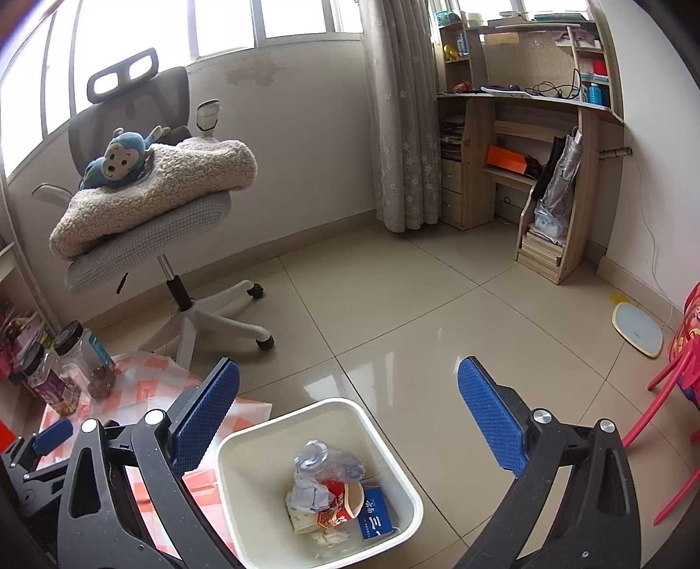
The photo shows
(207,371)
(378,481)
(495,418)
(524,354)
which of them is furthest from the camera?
(207,371)

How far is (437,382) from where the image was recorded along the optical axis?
648 millimetres

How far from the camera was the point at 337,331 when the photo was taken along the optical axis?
859 mm

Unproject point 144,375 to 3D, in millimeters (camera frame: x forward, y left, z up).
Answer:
(418, 429, -187)

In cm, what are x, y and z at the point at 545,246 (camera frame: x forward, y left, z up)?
(87.0, -78.7, 16.0)

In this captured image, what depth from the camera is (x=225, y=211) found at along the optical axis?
547mm

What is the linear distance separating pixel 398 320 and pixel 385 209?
632 mm

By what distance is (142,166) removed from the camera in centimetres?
46.8

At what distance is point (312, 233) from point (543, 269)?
1.124m

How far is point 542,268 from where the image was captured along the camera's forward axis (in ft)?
2.988

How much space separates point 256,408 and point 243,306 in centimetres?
66.6

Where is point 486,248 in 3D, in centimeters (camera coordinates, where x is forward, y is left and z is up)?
(115.9, -64.6, 17.9)

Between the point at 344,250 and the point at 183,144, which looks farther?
the point at 344,250

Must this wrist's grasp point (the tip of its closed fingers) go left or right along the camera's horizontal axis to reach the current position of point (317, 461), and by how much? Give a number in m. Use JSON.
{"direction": "left", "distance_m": 0.053}

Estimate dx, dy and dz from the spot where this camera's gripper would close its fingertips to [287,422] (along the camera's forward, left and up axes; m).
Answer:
(0.209, 0.090, -0.155)

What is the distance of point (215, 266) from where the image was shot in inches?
48.62

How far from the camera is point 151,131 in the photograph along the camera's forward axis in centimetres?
64.9

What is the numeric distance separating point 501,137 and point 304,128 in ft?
3.394

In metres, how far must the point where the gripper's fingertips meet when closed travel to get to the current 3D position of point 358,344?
0.686

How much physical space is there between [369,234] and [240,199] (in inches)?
26.91

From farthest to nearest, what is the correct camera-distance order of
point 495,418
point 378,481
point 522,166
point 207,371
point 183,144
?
point 522,166
point 207,371
point 183,144
point 378,481
point 495,418

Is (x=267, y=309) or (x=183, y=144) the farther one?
(x=267, y=309)

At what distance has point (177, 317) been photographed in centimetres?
76.5

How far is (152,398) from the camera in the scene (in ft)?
1.200

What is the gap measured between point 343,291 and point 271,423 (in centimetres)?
72.6

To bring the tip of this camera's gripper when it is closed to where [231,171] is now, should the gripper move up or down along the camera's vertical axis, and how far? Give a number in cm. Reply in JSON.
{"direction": "up", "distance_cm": 28.3}

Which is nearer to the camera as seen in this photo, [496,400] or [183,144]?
[496,400]
